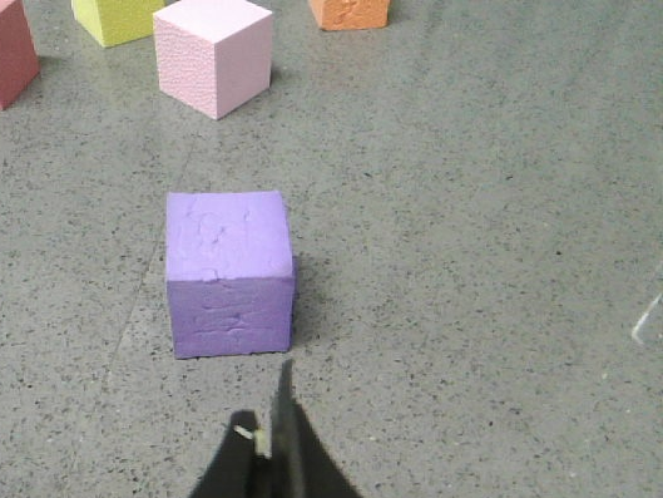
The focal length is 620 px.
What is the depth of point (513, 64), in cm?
51.6
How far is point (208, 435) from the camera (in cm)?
28.6
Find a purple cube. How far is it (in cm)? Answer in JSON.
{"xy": [229, 254], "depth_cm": 28.2}
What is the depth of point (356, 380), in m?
0.307
